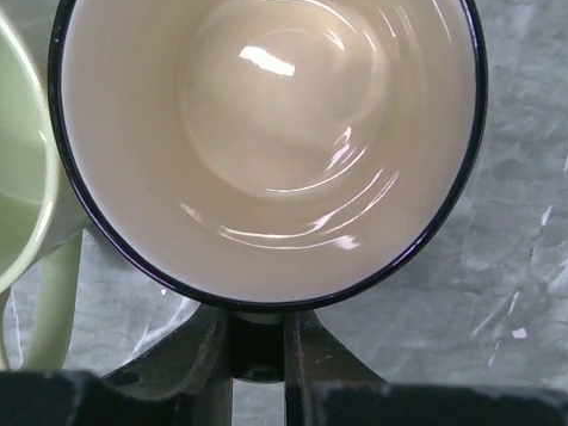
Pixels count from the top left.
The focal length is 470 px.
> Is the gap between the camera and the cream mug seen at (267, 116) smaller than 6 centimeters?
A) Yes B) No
B
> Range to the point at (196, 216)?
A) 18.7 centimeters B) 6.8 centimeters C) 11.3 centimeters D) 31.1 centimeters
C
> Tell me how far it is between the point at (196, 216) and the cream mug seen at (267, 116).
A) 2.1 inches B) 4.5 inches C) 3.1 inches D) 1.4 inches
D
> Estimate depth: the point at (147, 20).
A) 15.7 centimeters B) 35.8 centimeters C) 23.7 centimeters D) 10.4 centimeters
D
